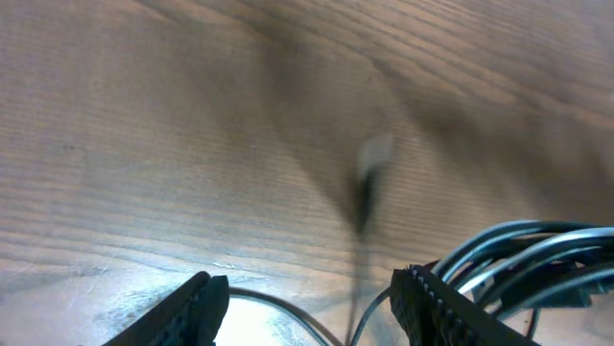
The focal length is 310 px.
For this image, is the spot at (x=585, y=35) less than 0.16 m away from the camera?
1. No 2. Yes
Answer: 1
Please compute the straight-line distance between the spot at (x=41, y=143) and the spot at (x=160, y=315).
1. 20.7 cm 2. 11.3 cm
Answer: 1
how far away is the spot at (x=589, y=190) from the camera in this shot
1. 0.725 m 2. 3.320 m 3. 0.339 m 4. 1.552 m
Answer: 3
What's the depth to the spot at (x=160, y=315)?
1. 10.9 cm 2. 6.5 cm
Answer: 2
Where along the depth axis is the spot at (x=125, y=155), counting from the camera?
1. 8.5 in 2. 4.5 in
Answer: 1
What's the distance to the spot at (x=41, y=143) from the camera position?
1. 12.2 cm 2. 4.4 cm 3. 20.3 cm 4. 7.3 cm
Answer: 3
